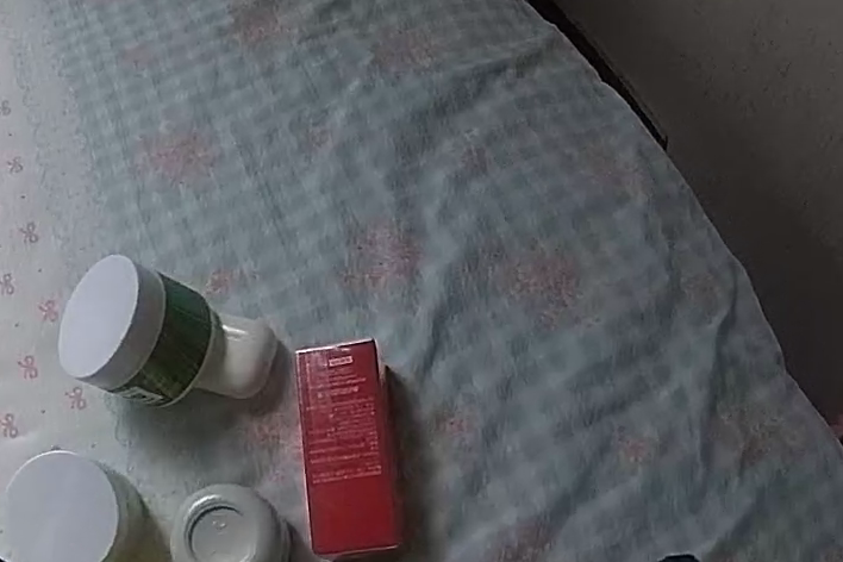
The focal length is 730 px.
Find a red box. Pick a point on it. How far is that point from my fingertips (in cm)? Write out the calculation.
Where the fingertips would meet: at (331, 555), depth ≈ 12.9 cm
Red box: at (350, 450), depth ≈ 34.2 cm
Ahead = object depth - fingertip depth = 34.2 - 12.9 = 21.3 cm
Right of the fingertips ≈ 1.1 cm
Down from the fingertips ≈ 0.9 cm
Straight-line distance = sqrt(ahead^2 + right^2 + down^2) = sqrt(21.3^2 + 1.1^2 + 0.9^2) = 21.3 cm
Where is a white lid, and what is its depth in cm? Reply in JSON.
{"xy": [145, 337], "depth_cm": 34.8}
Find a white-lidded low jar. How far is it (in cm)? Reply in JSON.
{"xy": [74, 518], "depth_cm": 34.6}
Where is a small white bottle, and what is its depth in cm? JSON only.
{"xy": [231, 538], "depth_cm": 33.2}
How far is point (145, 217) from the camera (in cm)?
44.1
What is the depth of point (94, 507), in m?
0.35
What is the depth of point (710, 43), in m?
0.49
